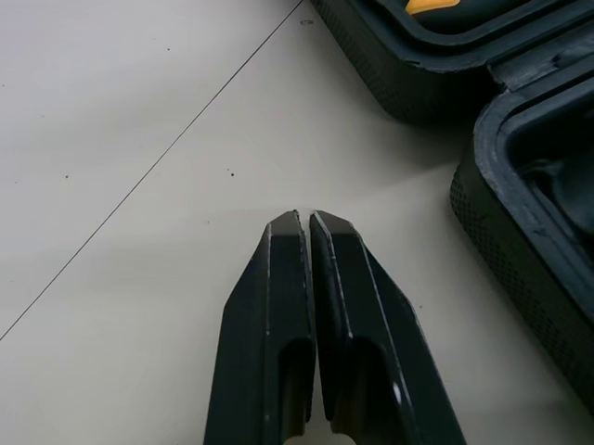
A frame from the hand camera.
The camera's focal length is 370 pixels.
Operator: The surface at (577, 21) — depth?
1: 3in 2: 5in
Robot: 1
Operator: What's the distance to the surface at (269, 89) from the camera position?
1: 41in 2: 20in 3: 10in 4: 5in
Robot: 4
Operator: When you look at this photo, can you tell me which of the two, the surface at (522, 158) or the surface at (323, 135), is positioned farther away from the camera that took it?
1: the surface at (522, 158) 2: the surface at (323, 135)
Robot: 2
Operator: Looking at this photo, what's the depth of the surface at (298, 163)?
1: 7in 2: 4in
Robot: 2
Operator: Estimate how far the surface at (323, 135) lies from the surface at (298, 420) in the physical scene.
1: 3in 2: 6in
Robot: 1
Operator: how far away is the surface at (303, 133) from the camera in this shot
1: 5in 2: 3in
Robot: 1
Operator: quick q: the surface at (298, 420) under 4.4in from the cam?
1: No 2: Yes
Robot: 2
